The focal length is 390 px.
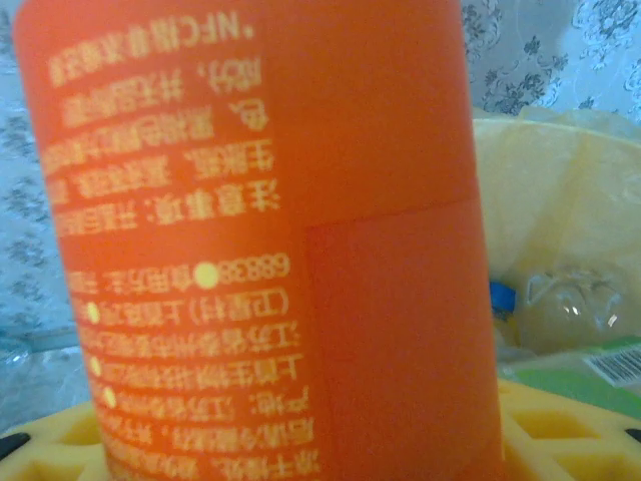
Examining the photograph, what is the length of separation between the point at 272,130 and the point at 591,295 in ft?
0.77

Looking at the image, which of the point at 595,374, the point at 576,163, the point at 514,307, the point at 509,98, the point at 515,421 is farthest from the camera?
the point at 509,98

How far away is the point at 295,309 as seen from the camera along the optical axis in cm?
4.6

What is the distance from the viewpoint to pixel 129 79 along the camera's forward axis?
4.4 centimetres

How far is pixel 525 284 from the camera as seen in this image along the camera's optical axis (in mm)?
248

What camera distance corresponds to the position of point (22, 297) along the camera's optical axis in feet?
1.64

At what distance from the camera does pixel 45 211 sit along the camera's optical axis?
38.6 cm

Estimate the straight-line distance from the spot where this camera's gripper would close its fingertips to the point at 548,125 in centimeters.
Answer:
17.7

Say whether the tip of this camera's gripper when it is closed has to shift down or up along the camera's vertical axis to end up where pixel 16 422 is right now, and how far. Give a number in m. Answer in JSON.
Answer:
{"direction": "down", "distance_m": 0.196}

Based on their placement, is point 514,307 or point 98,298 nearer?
point 98,298

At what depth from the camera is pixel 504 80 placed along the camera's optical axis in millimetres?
307

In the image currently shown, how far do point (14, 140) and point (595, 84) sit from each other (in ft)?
1.57

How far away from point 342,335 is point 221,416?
0.02 m

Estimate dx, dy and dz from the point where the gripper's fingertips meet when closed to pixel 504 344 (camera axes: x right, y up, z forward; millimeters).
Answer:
(132, -40, 191)

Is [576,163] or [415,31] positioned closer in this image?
[415,31]

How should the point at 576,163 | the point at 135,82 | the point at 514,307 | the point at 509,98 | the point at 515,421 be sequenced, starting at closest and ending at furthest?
the point at 135,82
the point at 515,421
the point at 576,163
the point at 514,307
the point at 509,98

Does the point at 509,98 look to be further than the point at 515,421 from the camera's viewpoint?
Yes

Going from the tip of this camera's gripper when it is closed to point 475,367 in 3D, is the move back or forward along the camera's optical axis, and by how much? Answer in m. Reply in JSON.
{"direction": "back", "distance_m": 0.038}

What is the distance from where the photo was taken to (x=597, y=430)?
0.06 meters

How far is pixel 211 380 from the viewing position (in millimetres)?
46

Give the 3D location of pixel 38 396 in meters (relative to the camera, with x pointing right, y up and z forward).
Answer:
(-0.374, -0.205, 0.511)

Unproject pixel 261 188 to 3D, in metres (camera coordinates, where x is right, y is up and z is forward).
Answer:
(-0.007, 0.006, 0.045)

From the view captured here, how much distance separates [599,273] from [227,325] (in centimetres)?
23.8

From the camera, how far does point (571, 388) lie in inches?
6.42

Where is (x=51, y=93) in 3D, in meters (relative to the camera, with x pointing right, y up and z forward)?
(-0.034, 0.018, 0.048)

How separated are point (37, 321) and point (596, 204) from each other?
66.2cm

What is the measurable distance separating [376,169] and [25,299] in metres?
0.61
